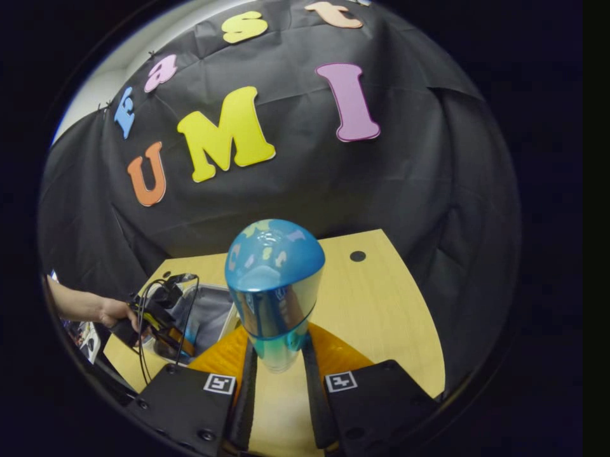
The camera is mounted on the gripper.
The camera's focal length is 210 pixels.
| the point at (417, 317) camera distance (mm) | 415 |
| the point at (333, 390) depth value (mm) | 58 |
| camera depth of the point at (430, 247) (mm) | 854 |
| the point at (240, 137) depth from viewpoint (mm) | 660 |
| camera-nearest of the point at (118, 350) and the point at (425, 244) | point at (118, 350) |
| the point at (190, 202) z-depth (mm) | 794 |
